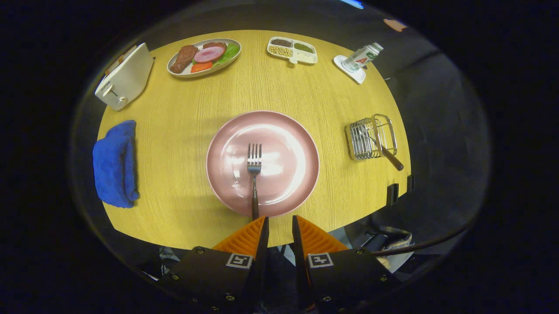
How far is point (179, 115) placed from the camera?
22.9 cm

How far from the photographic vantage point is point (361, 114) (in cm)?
36.2

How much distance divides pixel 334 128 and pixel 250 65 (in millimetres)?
291

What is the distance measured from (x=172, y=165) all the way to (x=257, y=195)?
18.3cm

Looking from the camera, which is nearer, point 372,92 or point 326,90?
point 326,90

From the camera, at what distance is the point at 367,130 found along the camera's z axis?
0.33m

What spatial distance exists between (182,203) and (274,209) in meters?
0.18

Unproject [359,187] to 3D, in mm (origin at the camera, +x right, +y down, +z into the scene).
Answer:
(204, 76, 335)

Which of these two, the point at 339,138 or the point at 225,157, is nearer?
the point at 225,157

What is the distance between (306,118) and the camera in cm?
30.6

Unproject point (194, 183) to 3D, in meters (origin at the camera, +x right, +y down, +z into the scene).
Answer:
(-0.166, 0.045, 0.231)

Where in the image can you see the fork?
[254, 170]

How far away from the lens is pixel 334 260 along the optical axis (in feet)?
0.20

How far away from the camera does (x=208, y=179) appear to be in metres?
0.20

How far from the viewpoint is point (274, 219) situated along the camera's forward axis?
269mm

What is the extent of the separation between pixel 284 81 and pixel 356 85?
27.7 centimetres

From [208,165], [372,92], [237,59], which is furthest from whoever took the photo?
[372,92]

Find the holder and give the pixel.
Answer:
(371, 137)

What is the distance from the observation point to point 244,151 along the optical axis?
25.4cm
